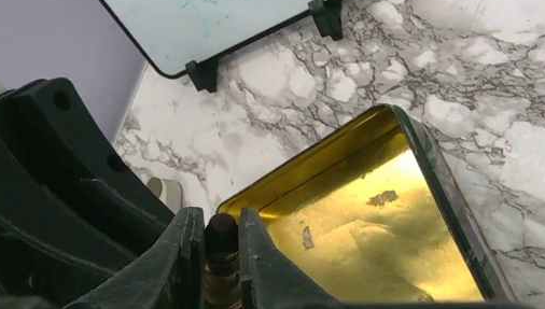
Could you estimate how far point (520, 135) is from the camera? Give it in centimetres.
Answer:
Looks like 30.2 cm.
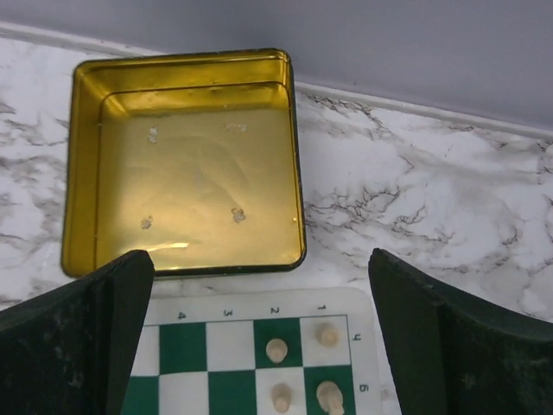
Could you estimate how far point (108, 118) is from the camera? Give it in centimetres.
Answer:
Looks like 33.4 cm.
